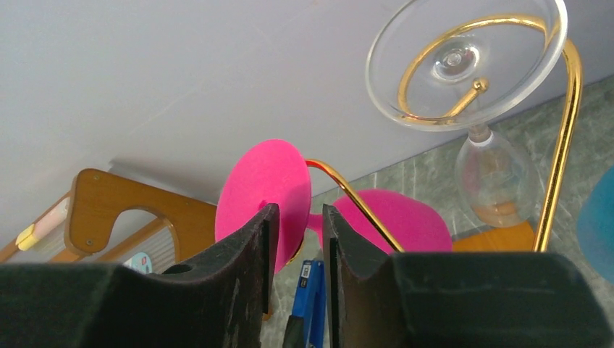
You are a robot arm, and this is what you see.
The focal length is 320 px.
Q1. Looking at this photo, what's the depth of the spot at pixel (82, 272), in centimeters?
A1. 3.4

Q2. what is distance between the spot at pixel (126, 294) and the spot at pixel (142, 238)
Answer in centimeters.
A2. 56.1

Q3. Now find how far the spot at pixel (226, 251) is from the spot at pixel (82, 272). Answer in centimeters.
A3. 5.8

